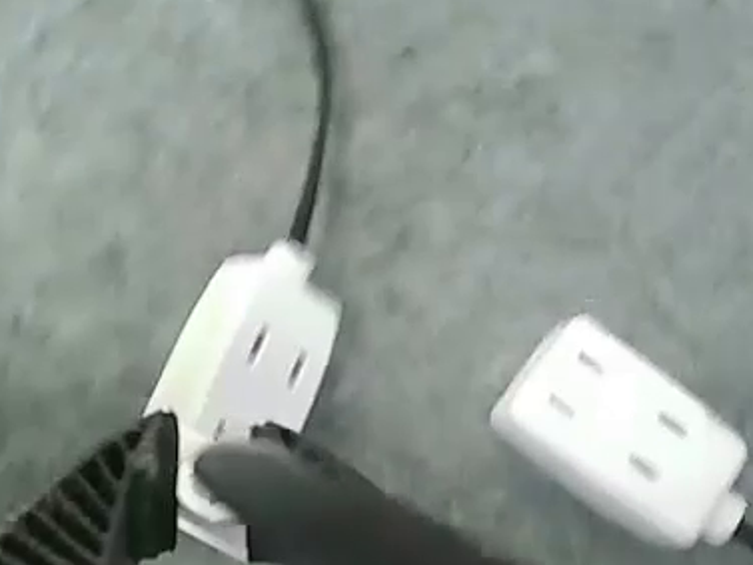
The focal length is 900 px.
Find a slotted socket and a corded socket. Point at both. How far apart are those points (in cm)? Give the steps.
Slotted socket: pixel (608, 432), depth ≈ 19.9 cm
Corded socket: pixel (254, 358), depth ≈ 19.4 cm
Offset across the image ≈ 8.0 cm
Depth offset = 19.9 − 19.4 = 0.5 cm
Total distance = √(offset across the image² + depth offset²) = √(8.0² + 0.5²) = 8.0 cm
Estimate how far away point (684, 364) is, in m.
0.225
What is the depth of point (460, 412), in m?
0.218
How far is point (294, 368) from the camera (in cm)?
19.9
